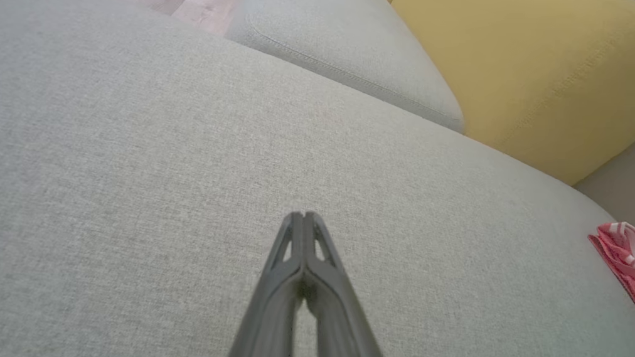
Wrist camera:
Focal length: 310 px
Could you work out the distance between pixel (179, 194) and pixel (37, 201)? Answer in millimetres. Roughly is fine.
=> The distance is about 76 mm.
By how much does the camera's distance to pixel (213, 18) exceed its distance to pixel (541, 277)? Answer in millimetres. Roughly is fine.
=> 1028 mm, approximately.
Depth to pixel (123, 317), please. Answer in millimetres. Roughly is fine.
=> Pixel (123, 317) sits about 143 mm away.
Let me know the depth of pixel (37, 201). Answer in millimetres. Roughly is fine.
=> Roughly 159 mm from the viewpoint.
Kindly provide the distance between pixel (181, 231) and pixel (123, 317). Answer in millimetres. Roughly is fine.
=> That's roughly 56 mm.
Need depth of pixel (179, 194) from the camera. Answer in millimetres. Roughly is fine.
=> About 199 mm from the camera.
